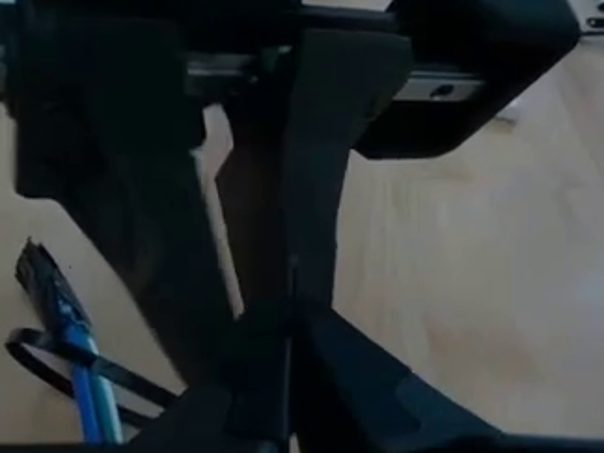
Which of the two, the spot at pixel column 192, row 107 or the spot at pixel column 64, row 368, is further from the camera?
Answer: the spot at pixel column 64, row 368
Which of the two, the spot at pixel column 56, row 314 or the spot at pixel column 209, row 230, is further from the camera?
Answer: the spot at pixel column 56, row 314
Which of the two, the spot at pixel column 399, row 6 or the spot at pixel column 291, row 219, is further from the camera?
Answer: the spot at pixel column 399, row 6
